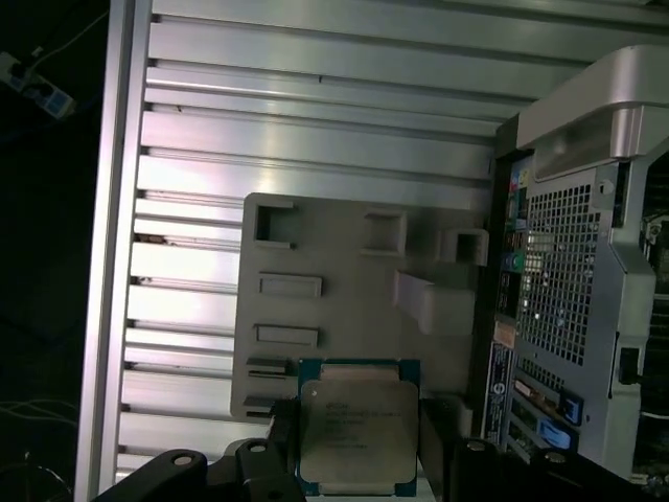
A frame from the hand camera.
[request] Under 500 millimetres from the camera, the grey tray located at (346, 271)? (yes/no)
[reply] yes
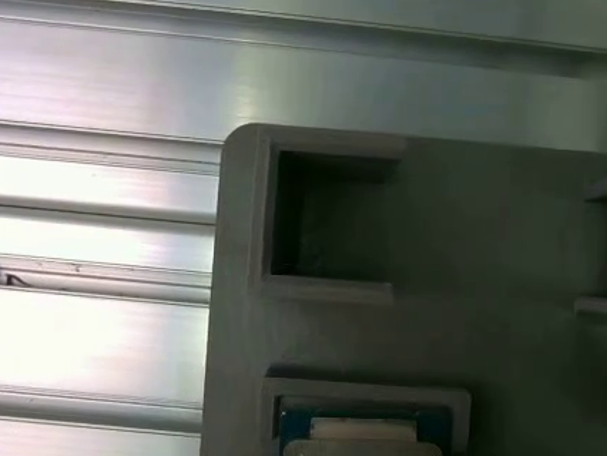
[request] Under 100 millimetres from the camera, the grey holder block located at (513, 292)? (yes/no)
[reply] no
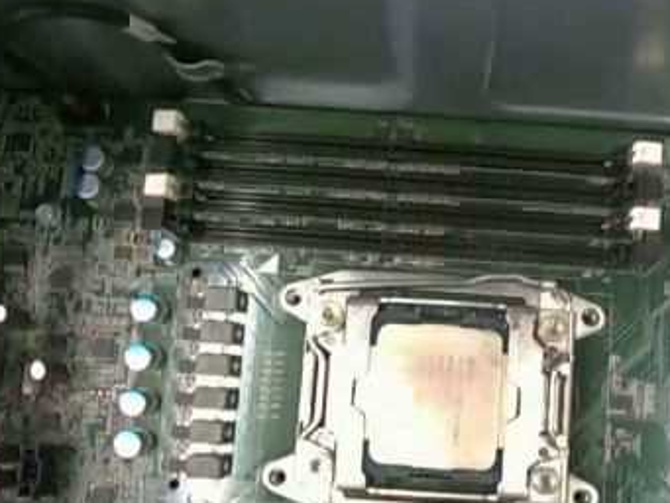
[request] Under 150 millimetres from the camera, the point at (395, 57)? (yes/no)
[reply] no
